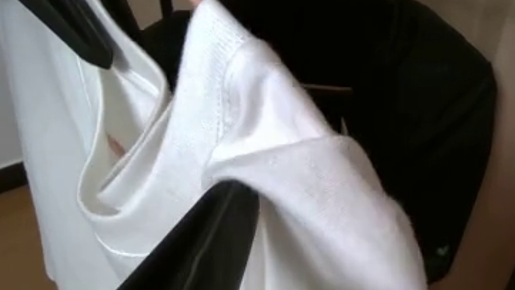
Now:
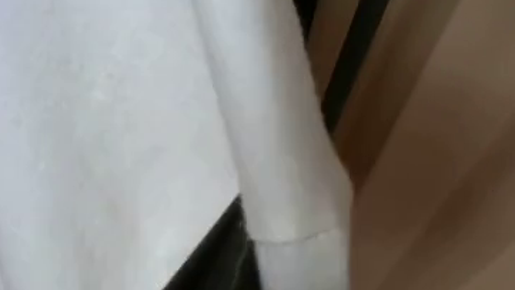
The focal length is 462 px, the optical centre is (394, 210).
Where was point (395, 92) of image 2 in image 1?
out of view
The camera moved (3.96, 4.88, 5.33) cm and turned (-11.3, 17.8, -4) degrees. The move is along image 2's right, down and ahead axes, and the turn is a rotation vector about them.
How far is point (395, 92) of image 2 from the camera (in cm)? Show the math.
Match in image 1: out of view, so can't triangulate
Depth by eye: about 66.2 cm
